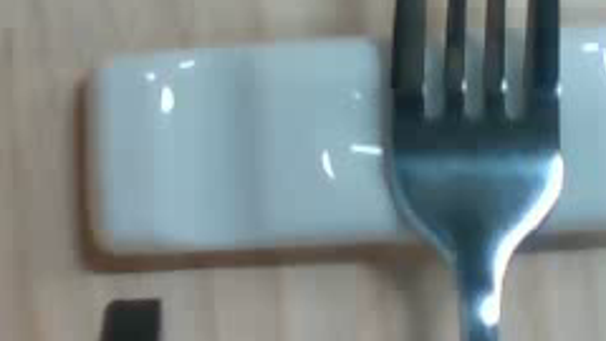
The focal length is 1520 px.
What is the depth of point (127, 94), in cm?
25.4
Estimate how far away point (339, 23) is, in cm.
26.5
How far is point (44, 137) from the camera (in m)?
0.264
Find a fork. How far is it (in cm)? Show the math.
Pixel: (478, 170)
Endpoints: (395, 199), (556, 199)
Size in the image = 556 - 395 = 161 px
True size ≈ 2.6 cm
Depth = focal length * true size / size in the image = 1520 * 2.6 / 161 = 24.5 cm
